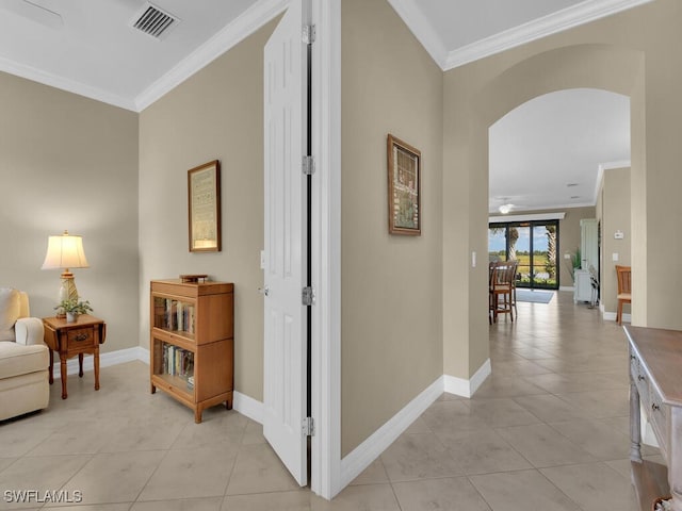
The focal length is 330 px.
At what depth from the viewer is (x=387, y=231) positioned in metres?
2.09

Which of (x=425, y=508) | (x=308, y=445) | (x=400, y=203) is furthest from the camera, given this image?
(x=400, y=203)

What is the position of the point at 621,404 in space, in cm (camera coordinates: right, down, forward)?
(215, 114, 256)

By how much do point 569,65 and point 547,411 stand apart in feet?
8.37

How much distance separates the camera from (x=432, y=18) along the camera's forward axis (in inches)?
92.4

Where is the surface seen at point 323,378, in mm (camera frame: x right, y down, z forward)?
(-84, 586, 1591)

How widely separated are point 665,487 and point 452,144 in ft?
7.80

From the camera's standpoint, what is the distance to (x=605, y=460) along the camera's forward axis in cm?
186

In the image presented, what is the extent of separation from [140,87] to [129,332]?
8.32ft

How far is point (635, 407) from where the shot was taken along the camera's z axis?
158cm

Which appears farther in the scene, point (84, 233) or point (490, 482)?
point (84, 233)

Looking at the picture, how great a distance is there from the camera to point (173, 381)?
257 cm

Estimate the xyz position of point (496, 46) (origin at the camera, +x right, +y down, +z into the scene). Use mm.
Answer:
(1173, -1584, 2529)

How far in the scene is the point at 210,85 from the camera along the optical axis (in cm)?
277

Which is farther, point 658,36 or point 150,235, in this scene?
point 150,235

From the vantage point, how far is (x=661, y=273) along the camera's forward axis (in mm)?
1989

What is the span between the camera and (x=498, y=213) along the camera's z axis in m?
11.8

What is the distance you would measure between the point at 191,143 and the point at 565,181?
769 cm

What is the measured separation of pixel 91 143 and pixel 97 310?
1.68m

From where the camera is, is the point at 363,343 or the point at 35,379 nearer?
the point at 363,343

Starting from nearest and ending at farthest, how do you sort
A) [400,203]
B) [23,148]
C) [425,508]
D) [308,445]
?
[425,508] < [308,445] < [400,203] < [23,148]

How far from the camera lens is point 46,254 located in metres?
3.04

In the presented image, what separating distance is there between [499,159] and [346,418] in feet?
17.3
